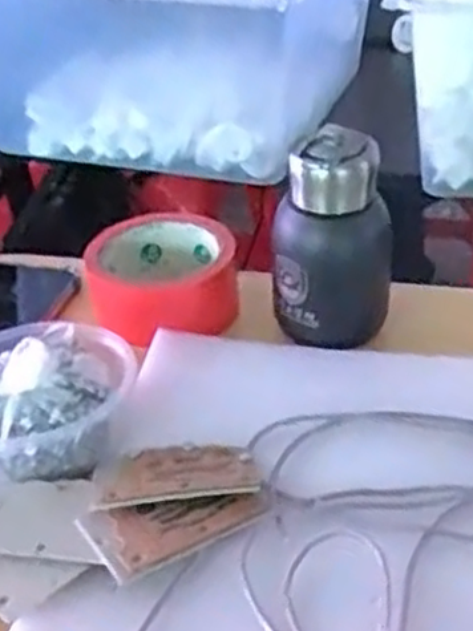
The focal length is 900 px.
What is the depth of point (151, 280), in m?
0.585
